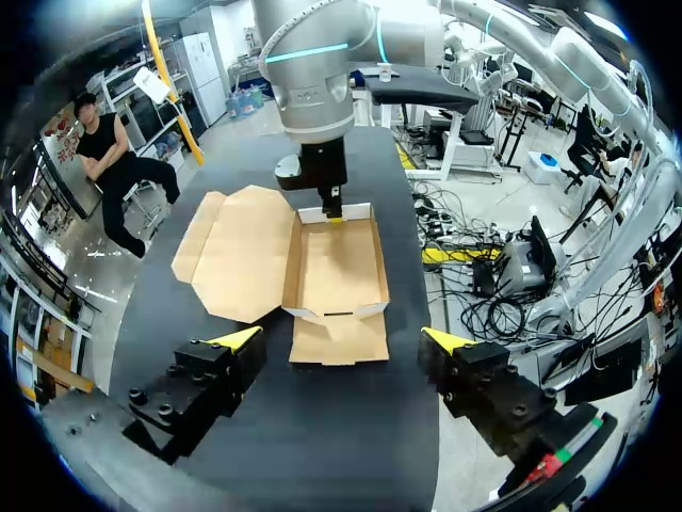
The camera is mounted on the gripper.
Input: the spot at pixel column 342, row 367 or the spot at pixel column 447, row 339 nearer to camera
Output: the spot at pixel column 447, row 339
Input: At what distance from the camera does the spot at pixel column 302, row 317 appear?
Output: 33.0 cm
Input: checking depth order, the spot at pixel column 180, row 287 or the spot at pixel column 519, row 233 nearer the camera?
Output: the spot at pixel column 180, row 287
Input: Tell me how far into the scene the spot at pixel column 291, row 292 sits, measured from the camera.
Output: 33.9 cm
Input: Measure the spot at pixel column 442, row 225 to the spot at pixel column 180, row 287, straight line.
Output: 138.3 cm
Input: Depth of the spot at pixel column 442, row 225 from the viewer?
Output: 133.1 cm
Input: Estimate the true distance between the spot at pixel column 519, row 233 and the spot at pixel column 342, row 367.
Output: 157.9 cm
